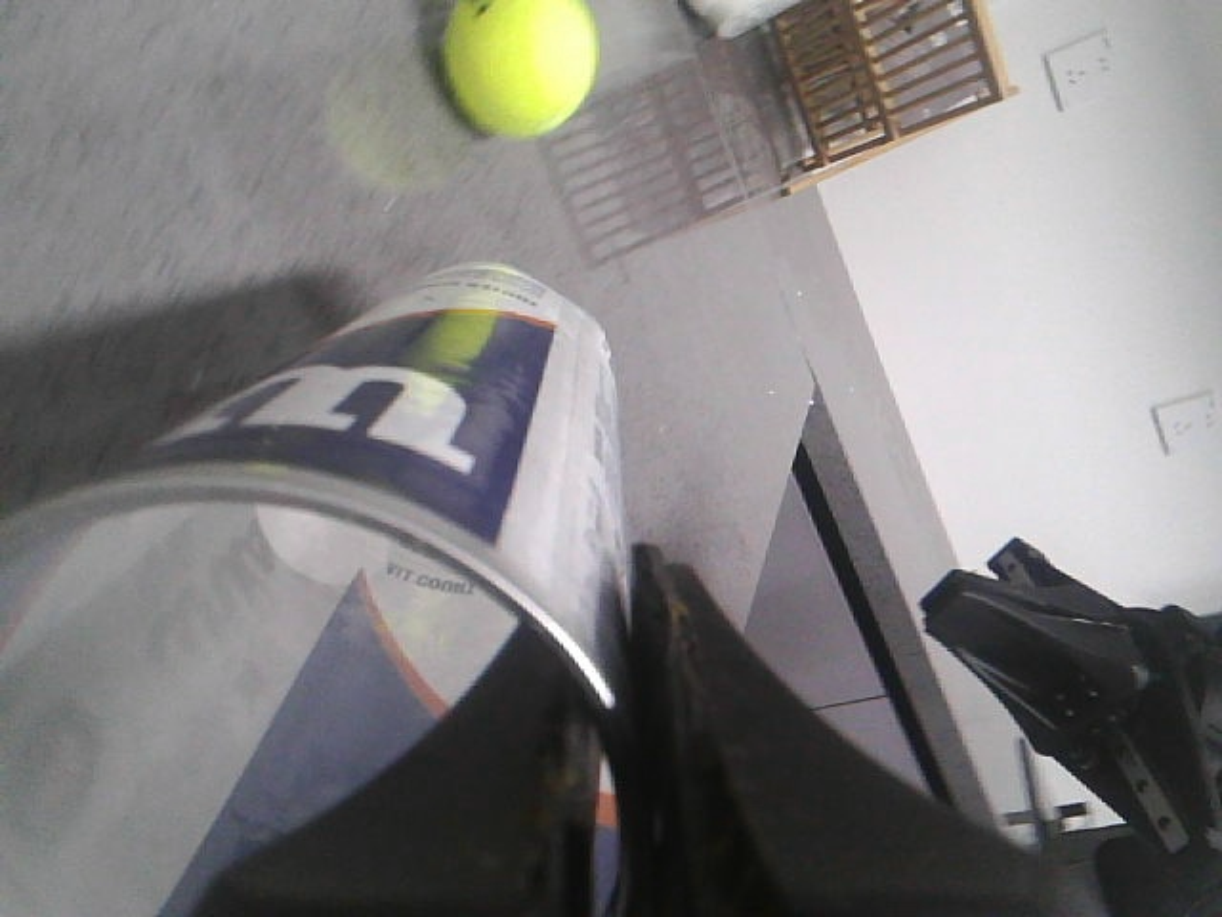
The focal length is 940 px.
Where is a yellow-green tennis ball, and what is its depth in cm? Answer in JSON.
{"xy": [520, 58], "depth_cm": 37.0}
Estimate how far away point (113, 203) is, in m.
0.21
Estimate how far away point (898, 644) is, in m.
1.04
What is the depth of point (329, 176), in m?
0.28
